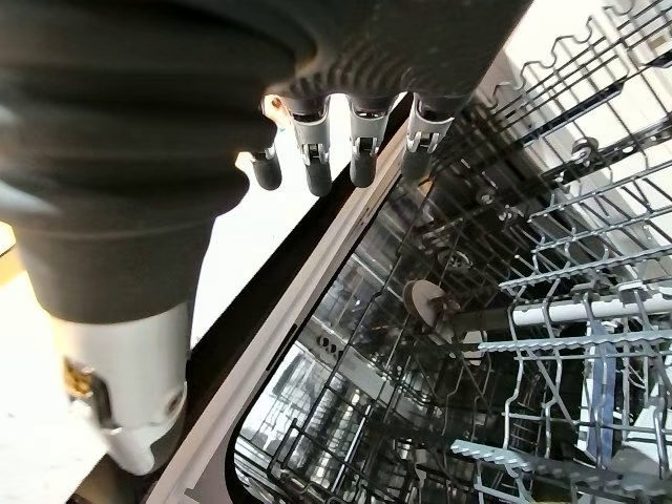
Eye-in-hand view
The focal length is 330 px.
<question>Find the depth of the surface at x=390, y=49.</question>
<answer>roughly 7 centimeters</answer>
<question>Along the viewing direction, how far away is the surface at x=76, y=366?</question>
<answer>roughly 7 centimeters</answer>
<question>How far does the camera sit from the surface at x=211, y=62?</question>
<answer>roughly 5 centimeters</answer>
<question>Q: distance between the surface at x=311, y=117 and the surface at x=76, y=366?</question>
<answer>roughly 12 centimeters</answer>
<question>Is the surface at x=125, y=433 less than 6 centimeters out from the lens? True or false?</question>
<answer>false</answer>
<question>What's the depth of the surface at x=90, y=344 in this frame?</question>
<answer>roughly 7 centimeters</answer>
